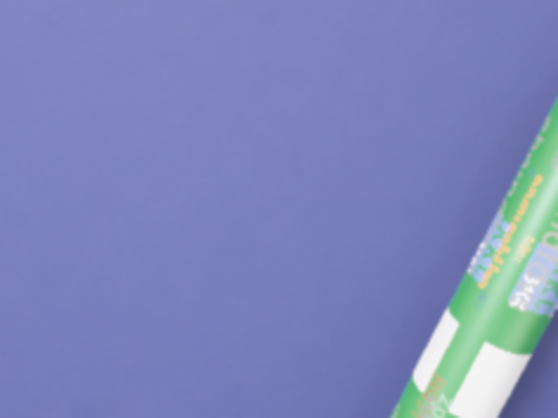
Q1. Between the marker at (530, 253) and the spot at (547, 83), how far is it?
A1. 33 mm

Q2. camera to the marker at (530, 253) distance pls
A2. 166 mm

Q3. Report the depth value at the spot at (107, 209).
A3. 208 mm

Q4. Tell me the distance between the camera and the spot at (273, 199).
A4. 197 mm

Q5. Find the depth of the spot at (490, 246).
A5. 171 mm

